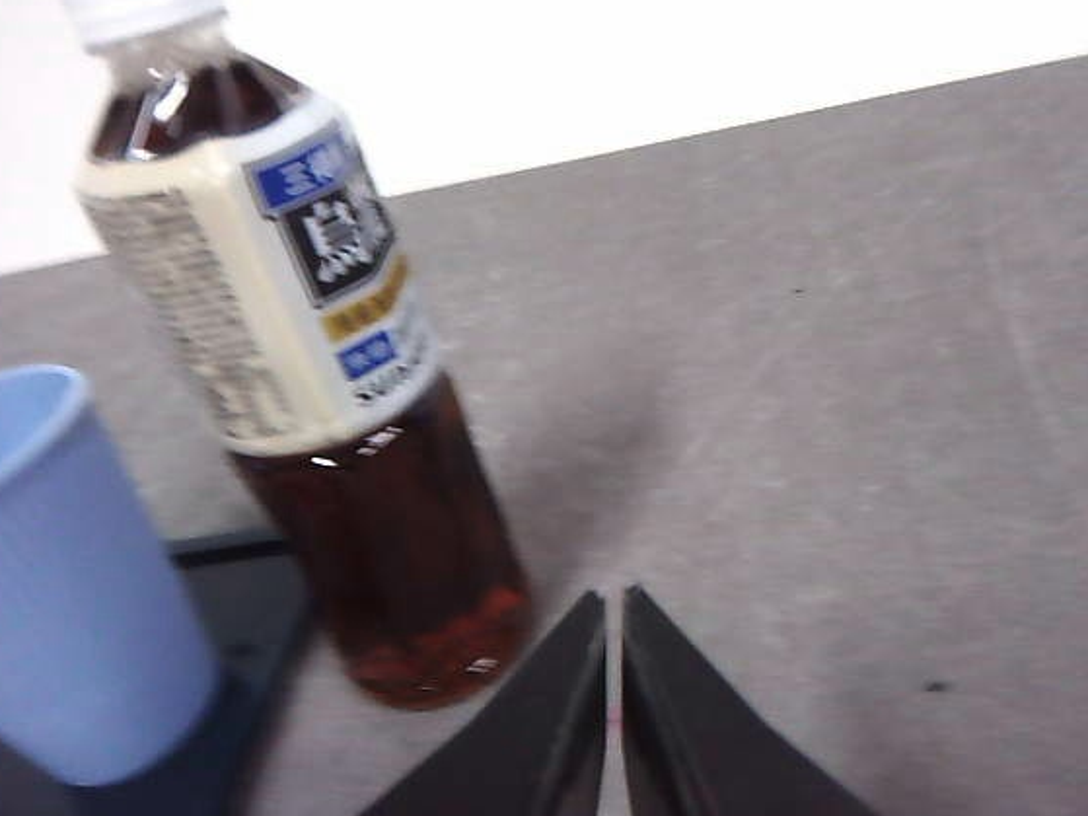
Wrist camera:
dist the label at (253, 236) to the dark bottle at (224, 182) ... 1.3cm
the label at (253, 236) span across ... 5.9cm
